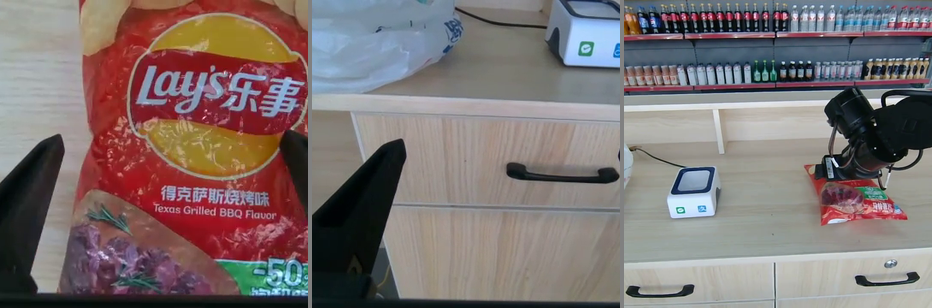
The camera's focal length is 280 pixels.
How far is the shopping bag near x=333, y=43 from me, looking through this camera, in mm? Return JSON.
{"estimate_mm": 227}
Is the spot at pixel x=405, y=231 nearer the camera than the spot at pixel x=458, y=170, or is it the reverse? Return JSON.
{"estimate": "spot at pixel x=458, y=170"}
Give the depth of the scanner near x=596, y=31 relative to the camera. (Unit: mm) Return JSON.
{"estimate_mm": 307}
